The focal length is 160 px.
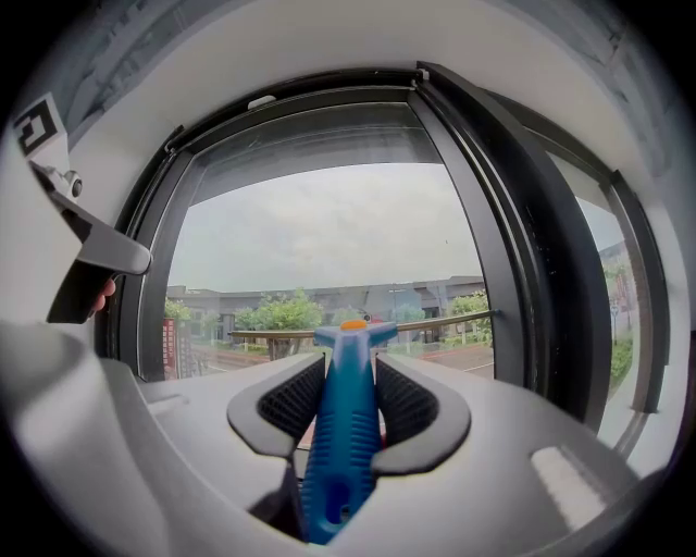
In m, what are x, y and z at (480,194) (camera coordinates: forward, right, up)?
(0.183, 0.181, 0.115)

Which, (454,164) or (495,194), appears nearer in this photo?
(495,194)

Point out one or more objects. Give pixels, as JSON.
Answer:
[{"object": "blade", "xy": [433, 322]}]

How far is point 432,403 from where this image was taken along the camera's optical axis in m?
0.05

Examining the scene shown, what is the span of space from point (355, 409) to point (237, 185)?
0.56 metres

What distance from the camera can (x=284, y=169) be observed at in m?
0.38

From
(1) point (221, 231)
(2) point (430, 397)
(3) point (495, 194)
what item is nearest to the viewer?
(2) point (430, 397)

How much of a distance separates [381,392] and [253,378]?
7.1 cm

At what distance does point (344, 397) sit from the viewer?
0.08m

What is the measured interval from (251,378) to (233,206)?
1.596ft

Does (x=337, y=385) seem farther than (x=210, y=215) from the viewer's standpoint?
No

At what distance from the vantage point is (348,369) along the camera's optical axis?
94 millimetres

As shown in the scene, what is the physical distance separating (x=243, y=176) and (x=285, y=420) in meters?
0.56

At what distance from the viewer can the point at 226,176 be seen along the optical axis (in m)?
0.38

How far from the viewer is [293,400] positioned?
0.212 feet

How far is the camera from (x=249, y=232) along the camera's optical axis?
360 millimetres

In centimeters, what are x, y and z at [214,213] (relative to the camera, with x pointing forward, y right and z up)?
(37.7, -39.6, 17.7)

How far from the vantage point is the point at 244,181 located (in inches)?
15.10
